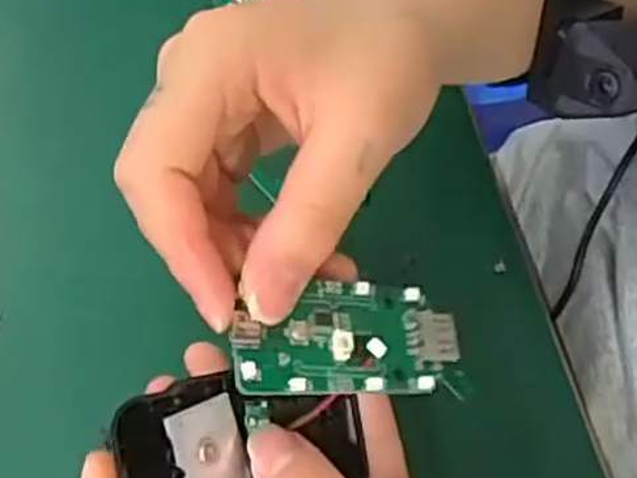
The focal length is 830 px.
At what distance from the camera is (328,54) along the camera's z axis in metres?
0.23

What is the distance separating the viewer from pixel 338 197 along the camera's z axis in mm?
217

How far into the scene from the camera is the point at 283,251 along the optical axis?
0.697 feet

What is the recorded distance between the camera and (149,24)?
37.1cm

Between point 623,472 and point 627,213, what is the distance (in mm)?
108

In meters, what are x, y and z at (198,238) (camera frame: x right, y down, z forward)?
(-0.030, 0.000, 0.208)

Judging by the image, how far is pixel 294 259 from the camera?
215mm

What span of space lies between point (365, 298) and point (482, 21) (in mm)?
112

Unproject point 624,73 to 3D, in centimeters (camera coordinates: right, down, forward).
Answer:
(10.1, -5.6, 28.7)

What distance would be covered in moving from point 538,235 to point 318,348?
0.792 feet

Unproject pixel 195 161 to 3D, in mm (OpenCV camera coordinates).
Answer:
(-31, -20, 207)

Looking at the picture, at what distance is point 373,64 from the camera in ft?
0.76

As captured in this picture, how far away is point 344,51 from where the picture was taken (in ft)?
0.75

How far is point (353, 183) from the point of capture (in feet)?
0.72

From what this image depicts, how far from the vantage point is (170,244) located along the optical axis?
20.6cm

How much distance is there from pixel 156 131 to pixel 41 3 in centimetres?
20.6
